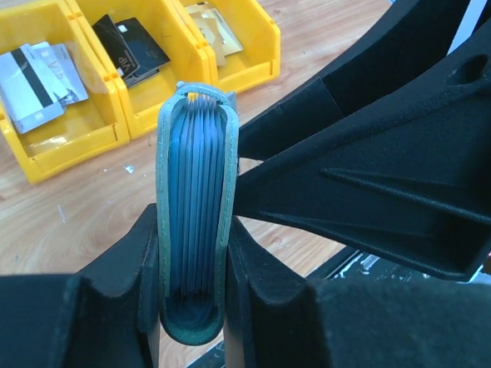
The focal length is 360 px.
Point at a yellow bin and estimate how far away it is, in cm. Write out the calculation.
Location: (30, 28)
Opposite edges: (14, 7), (84, 160)
Size in the image = √((84 − 14)² + (160 − 7)²) = 168 px
Actual size ≈ 18.4 cm
Distance = focal length × actual size ÷ size in the image = 360 × 18.4 ÷ 168 = 39.4 cm
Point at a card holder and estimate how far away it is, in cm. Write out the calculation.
Location: (199, 121)
Opposite edges: (193, 344), (198, 83)
Size in the image = √((198 − 193)² + (344 − 83)²) = 261 px
Actual size ≈ 7.7 cm
Distance = focal length × actual size ÷ size in the image = 360 × 7.7 ÷ 261 = 10.6 cm
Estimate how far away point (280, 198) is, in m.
0.122
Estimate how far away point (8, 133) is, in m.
0.339
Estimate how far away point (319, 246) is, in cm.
46.9
